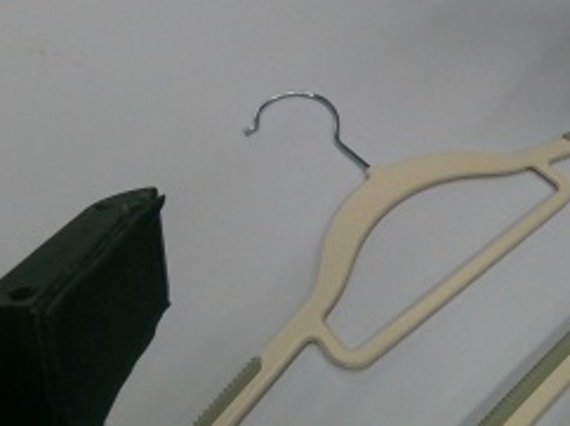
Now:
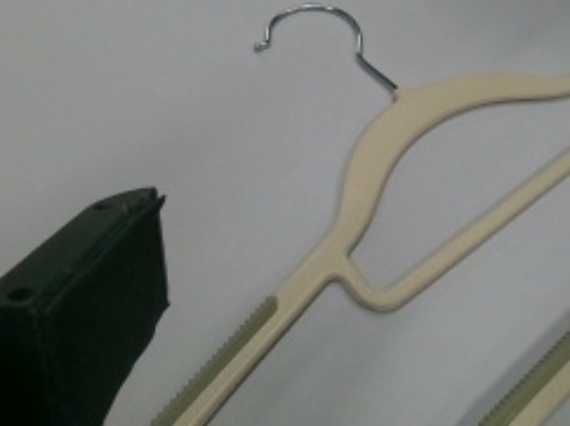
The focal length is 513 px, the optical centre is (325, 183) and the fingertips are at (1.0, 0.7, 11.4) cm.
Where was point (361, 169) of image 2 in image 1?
[336, 241]
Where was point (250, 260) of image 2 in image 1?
[238, 324]
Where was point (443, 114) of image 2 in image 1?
[412, 188]
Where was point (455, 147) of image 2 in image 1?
[421, 218]
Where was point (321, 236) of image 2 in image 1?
[300, 301]
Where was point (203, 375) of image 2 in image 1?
out of view
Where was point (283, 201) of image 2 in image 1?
[268, 270]
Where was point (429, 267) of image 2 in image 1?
[396, 328]
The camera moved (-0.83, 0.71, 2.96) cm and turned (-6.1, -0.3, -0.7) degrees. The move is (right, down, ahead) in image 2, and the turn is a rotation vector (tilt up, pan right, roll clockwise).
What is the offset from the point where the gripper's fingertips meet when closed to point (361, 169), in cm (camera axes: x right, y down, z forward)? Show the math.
Same point in image 1: (336, 241)
Lens distortion: small
Without the rotation = (336, 241) rotated by (6.1, 0.3, 0.7) degrees = (338, 186)
Parallax in x = 338 - 361 = -23 px
Pixels from centre = 338 - 325 = 13 px
Depth = (focal length · move right - pixels from centre · move ahead) / parallax = (513 · (-0.83) - 13 · 2.96) / (-23) = (-425.79 - 38.48) / (-23) = -464.27 / (-23) = 20.2 cm
Right of the camera = (x - centre x) · depth / focal length = (361 - 325) · 20.2 / 513 = 1.4 cm
Down from the camera = (y - centre y) · depth / focal length = (169 - 183) · 20.2 / 513 = -0.6 cm
Offset = (right, down, depth) - fingertips = (1.4, -0.6, 20.2) - (1.0, 0.7, 11.4) = (0.4, -1.3, 8.8) cm
Between the fingers? no
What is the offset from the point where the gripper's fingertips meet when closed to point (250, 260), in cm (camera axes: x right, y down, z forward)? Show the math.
Same point in image 1: (238, 324)
Lens distortion: small
Without the rotation = (238, 324) rotated by (6.1, 0.3, 0.7) degrees = (241, 266)
Parallax in x = 241 - 250 = -9 px, too small to triangulate
Estimated depth ≈ 18.8 cm
Right of the camera = (x - centre x) · depth / focal length = (250 - 325) · 18.8 / 513 = -2.7 cm
Down from the camera = (y - centre y) · depth / focal length = (260 - 183) · 18.8 / 513 = 2.8 cm
Offset = (right, down, depth) - fingertips = (-2.7, 2.8, 18.8) - (1.0, 0.7, 11.4) = (-3.7, 2.1, 7.4) cm
Between the fingers? no
